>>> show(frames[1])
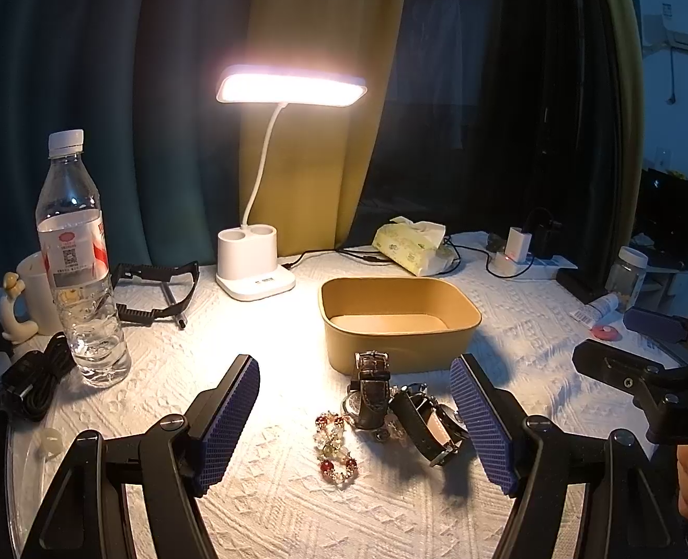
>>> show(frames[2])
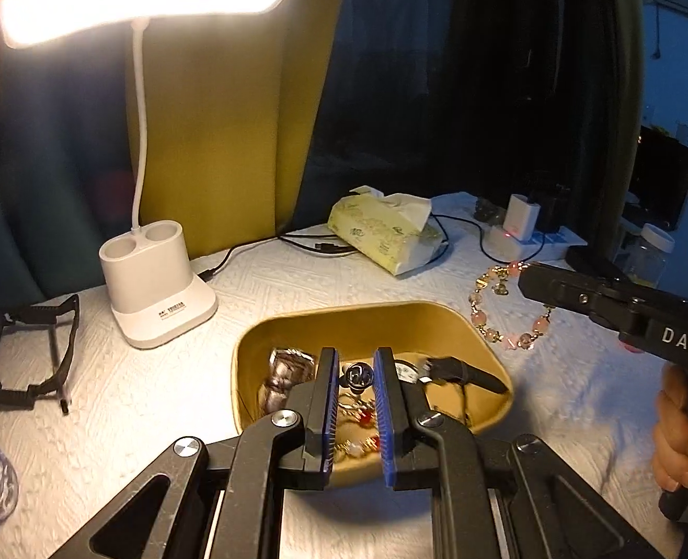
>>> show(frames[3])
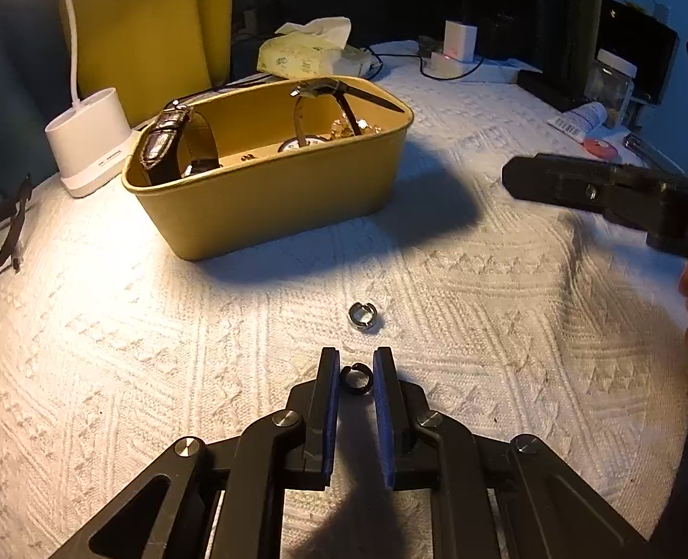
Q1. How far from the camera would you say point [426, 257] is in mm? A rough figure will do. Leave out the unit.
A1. 167

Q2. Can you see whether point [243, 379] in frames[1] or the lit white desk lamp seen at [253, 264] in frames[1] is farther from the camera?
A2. lit white desk lamp seen at [253, 264] in frames[1]

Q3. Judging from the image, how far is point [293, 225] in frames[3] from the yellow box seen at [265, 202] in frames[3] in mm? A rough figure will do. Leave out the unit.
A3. 26

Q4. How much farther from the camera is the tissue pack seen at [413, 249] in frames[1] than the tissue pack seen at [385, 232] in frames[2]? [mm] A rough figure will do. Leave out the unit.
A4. 154

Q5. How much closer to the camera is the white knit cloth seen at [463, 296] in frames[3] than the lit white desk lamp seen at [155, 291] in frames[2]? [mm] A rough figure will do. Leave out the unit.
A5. 120

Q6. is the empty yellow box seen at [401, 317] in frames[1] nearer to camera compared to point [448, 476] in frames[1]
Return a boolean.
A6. false

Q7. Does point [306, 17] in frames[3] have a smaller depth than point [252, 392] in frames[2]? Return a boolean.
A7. false

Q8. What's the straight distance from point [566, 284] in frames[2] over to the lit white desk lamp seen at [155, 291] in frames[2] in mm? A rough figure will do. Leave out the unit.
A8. 323

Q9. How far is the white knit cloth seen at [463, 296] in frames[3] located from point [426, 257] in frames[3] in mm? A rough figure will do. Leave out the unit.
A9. 30

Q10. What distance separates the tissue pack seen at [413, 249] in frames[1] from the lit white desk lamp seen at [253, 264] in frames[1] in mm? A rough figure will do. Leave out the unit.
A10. 248

